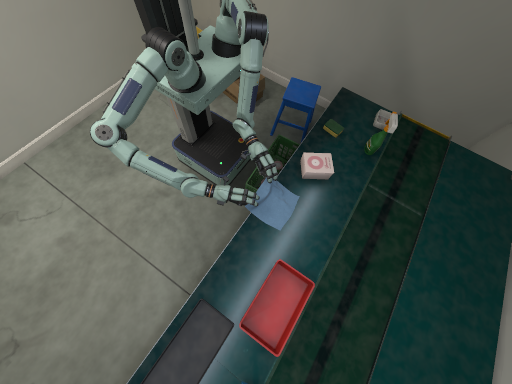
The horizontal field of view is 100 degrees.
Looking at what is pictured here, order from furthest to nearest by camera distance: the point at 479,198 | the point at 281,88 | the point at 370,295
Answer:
the point at 281,88
the point at 479,198
the point at 370,295

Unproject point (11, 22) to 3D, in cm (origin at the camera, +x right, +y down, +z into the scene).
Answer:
(-155.6, -107.8, 136.4)

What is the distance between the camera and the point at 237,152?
5.594ft

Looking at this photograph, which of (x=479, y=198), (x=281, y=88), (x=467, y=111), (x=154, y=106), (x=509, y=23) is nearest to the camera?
(x=479, y=198)

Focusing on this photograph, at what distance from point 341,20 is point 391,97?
75.3cm

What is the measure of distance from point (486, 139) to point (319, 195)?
65.95 inches

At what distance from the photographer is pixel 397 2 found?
4.615 ft

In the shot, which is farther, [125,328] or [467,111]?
[467,111]

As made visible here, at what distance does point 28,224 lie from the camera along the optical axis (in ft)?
5.33

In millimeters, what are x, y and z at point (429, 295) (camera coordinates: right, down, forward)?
(721, 430, 891)

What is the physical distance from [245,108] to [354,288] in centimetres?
88.0

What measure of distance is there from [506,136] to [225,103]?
226.6 cm

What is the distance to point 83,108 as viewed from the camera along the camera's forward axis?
6.533ft

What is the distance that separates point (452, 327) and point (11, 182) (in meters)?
2.98

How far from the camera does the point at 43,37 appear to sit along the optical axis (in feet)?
5.00

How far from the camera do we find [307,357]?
0.78 metres

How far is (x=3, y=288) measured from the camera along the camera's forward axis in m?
1.45

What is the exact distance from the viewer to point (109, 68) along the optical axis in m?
2.01

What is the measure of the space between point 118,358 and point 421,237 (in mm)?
1855

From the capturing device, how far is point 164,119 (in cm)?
211.1

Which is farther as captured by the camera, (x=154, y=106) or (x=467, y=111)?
(x=154, y=106)

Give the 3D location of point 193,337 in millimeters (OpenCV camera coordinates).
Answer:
(-226, 526, 775)

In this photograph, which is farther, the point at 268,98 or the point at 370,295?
the point at 268,98
